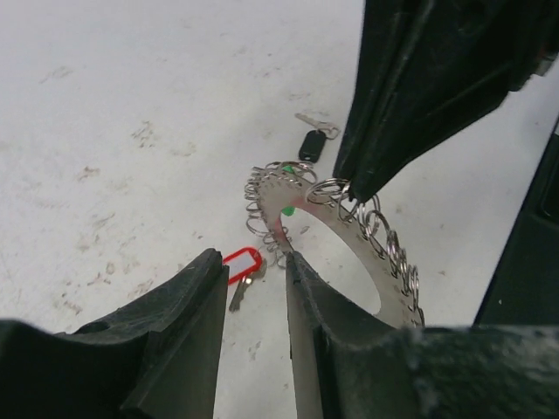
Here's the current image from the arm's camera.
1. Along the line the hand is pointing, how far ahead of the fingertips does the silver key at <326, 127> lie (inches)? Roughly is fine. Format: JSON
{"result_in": 10}
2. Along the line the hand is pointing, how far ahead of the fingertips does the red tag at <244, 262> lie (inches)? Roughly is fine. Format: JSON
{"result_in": 3}
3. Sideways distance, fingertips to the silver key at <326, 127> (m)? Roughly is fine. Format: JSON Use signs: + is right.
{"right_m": 0.07}
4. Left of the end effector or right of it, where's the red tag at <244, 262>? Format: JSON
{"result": "left"}
